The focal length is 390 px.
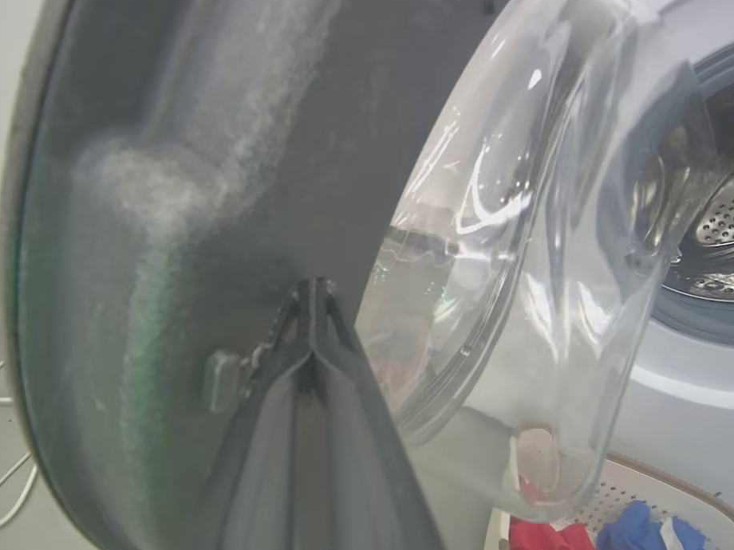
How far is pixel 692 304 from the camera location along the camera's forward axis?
0.48m

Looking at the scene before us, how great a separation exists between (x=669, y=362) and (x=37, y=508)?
87.8 centimetres

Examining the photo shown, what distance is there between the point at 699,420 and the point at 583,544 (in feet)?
0.70

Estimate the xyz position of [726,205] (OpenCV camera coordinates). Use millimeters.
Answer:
(380, -74, 431)

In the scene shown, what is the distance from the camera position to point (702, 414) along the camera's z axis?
0.51 metres

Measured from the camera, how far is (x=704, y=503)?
498 millimetres

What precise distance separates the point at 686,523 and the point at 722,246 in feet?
1.14

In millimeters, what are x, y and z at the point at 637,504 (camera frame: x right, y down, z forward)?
(353, 301, 536)

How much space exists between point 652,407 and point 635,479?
94 millimetres

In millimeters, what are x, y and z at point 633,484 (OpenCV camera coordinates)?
(343, 271, 530)

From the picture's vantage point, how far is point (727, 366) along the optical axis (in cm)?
48.9

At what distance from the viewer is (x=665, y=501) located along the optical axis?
518 millimetres

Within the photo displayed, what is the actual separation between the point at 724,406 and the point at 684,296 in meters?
0.15

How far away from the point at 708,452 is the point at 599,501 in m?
0.15

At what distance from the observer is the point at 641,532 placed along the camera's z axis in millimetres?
517

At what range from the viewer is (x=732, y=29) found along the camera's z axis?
0.35m

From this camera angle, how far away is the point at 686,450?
0.55 metres

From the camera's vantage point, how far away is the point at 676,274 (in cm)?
48.2
